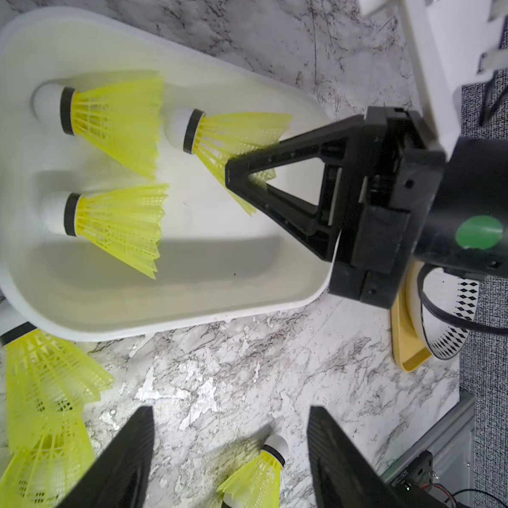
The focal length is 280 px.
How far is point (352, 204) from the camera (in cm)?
12.3
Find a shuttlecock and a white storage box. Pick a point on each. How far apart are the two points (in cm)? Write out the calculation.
Shuttlecock: pixel (117, 217), depth ≈ 17.9 cm
White storage box: pixel (236, 269), depth ≈ 27.6 cm
Difference in the image plane ≈ 8.6 cm
Depth difference = 27.6 - 17.9 = 9.7 cm
Total distance = √(difference in the image plane² + depth difference²) = √(8.6² + 9.7²) = 13.0 cm
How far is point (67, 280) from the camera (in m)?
0.200
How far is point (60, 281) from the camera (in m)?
0.198
